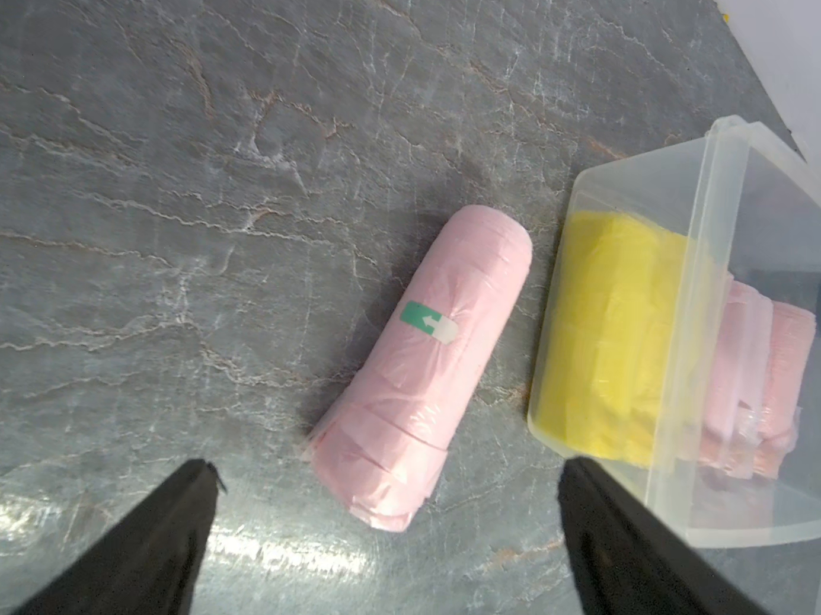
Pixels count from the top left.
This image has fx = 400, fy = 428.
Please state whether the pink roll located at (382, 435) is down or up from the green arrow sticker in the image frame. down
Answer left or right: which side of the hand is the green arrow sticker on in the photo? right
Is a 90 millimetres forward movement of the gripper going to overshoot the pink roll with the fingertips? yes
